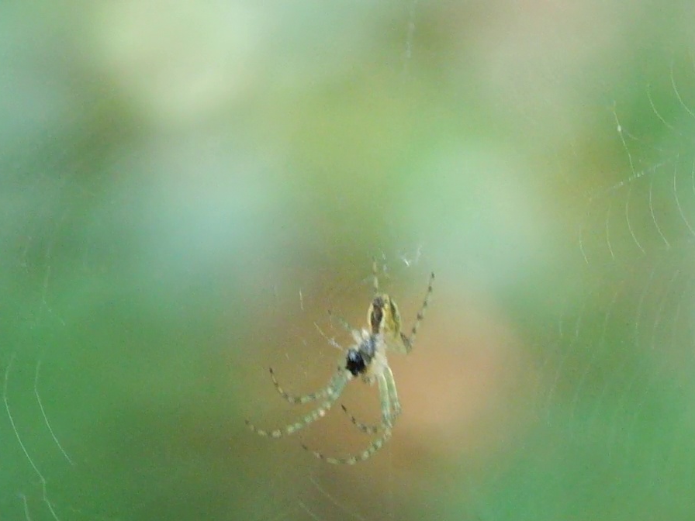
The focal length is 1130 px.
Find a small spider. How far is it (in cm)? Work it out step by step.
Position in the image: (364, 368)
Endpoints: (311, 452), (434, 273)
Apparent span = √((434 - 311)² + (452 - 273)²) = 217 px
Physical span ≈ 2.0 cm
Distance from the camera = focal length × physical span / apparent span = 1130 × 2.0 / 217 = 10.4 cm
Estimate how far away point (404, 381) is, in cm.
10.6
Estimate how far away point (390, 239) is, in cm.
10.4
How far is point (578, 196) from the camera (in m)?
0.104
